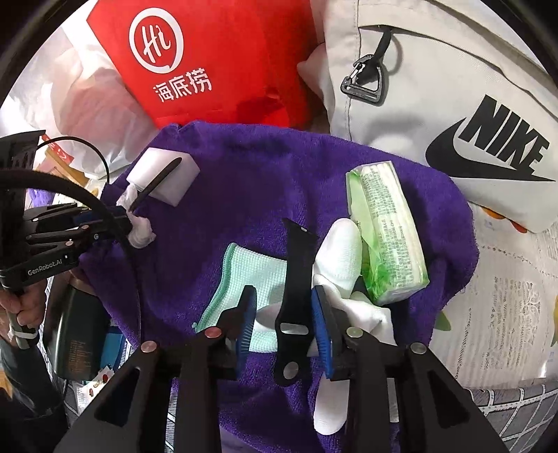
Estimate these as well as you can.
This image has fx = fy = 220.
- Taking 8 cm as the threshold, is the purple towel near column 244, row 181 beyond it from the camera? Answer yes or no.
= yes
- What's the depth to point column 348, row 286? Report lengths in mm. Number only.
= 103
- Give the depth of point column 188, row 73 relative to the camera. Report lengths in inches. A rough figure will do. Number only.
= 6
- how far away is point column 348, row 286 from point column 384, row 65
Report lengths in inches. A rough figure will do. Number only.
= 6
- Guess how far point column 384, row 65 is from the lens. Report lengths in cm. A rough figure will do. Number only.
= 10
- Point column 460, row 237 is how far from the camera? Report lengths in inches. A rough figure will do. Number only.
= 4
